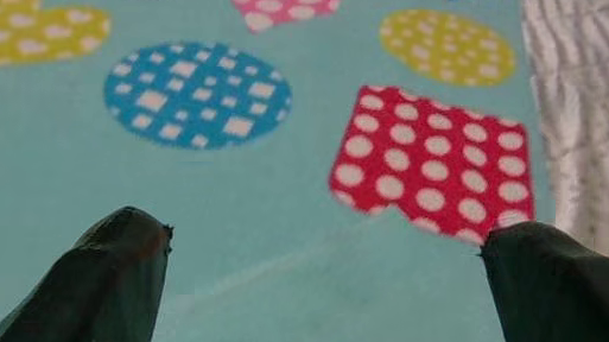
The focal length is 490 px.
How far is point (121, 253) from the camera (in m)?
0.077
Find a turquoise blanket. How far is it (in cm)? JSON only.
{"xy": [309, 100], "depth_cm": 36.4}
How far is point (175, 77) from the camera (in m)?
0.358
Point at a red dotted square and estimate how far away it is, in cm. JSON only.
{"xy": [446, 164], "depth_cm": 33.8}
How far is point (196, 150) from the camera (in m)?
0.310
